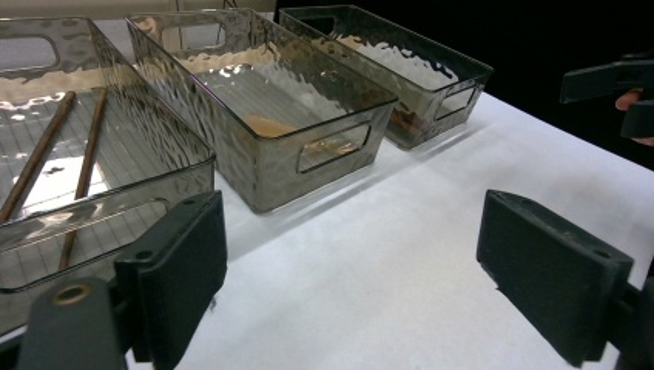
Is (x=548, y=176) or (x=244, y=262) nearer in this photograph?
(x=244, y=262)

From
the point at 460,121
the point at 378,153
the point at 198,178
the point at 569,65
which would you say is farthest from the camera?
the point at 569,65

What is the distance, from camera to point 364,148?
0.33 m

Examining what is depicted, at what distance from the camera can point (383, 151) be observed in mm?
381

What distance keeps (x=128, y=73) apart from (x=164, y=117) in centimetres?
7.1

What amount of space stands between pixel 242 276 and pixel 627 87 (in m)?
0.34

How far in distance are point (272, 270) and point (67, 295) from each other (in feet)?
0.61

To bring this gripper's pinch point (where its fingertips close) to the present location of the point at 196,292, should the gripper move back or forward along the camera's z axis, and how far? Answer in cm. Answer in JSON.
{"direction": "back", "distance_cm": 3.2}

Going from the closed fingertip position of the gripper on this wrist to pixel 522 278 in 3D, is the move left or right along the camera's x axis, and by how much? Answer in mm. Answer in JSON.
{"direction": "right", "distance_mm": 39}

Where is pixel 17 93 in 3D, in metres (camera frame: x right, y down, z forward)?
(-0.305, -0.091, 0.327)

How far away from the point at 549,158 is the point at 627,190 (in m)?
0.09

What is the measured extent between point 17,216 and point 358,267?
246 millimetres

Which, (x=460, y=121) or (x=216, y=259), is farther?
(x=460, y=121)

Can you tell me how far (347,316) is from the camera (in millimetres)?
224

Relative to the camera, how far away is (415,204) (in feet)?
1.06

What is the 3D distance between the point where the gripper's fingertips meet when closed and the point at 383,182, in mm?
230

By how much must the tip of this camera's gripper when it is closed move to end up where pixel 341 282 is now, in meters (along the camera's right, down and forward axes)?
(0.001, 0.063, 0.130)

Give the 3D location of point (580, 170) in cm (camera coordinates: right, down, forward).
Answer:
(32.9, -2.0, 43.0)

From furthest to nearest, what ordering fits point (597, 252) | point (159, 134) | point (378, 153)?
1. point (378, 153)
2. point (159, 134)
3. point (597, 252)

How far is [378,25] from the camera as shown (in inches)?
20.81

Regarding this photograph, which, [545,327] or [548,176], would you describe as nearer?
[545,327]

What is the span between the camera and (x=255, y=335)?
205mm

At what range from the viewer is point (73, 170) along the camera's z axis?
27.5 centimetres

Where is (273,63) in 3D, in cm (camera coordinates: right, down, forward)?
(-7.0, -16.0, 43.8)

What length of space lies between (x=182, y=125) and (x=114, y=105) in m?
0.18

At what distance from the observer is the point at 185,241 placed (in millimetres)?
76

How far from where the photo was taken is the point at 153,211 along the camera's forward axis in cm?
25.8
